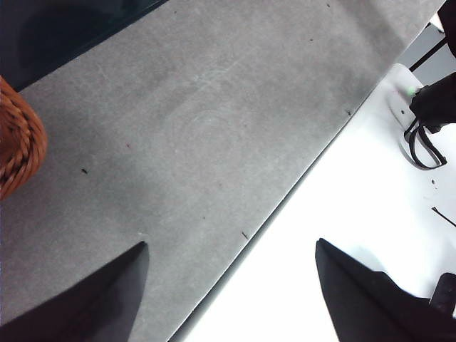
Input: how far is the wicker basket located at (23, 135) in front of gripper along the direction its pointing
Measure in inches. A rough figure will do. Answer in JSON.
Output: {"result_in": 4}
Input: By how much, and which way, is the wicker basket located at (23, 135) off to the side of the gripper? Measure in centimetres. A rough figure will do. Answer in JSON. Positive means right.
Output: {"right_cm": -14}
